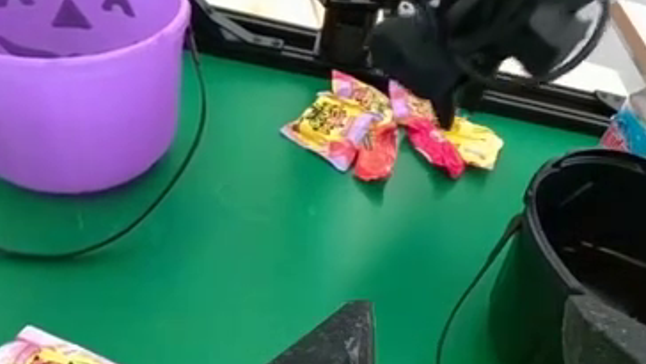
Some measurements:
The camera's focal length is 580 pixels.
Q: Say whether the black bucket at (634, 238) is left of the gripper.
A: no
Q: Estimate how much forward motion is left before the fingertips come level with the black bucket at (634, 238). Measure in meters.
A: approx. 0.334 m
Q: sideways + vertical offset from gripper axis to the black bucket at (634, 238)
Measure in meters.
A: right by 0.168 m, down by 0.109 m
